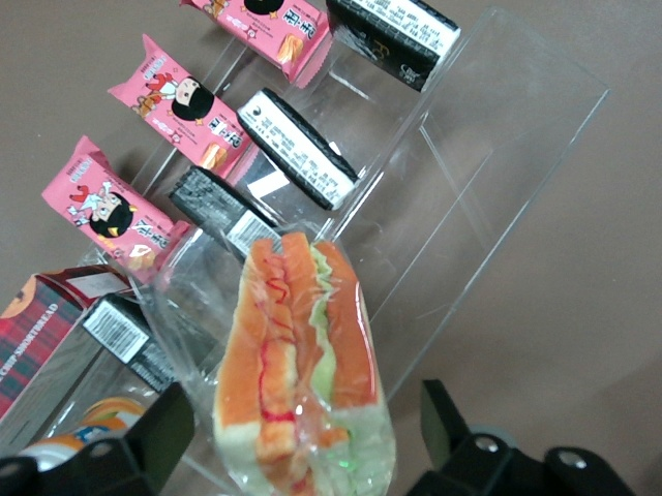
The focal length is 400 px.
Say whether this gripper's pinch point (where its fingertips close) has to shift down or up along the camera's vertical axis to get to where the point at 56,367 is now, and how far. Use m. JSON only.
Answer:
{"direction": "down", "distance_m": 0.026}

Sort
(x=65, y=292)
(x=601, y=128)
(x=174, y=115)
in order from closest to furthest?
(x=65, y=292)
(x=174, y=115)
(x=601, y=128)

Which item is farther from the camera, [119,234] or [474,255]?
[474,255]

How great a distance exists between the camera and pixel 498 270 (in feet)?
1.164

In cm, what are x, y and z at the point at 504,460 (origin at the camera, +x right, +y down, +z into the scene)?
(3.9, 4.8, 9.0)

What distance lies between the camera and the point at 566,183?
0.352 meters

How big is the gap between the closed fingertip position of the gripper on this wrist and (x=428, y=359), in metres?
0.228

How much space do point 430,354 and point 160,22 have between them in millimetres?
387

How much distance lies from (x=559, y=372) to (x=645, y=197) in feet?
0.570

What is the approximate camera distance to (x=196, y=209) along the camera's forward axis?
212mm

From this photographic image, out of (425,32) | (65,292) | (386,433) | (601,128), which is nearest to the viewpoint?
(386,433)

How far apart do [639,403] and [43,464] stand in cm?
44.5

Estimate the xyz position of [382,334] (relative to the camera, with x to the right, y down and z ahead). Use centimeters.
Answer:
(4.2, 7.7, 35.8)

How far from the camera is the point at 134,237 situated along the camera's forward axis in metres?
0.292

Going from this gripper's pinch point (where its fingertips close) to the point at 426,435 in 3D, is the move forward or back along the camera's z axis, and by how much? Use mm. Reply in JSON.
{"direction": "back", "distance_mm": 24}

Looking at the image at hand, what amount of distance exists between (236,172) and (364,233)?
0.418 ft

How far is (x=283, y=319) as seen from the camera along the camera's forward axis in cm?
13.5

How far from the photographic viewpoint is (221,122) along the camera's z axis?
290mm

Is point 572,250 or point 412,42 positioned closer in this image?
point 412,42

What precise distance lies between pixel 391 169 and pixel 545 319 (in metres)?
0.193

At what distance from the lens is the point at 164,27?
0.357 metres

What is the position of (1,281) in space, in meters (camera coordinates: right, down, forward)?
(-0.307, 0.030, 0.363)

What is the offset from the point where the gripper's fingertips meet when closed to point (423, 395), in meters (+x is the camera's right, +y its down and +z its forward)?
(0.039, -0.005, -0.024)

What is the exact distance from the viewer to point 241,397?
0.109m

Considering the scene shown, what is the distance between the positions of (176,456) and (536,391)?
0.333m

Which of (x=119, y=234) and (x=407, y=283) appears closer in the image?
(x=119, y=234)

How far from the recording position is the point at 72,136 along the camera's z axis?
36.0cm
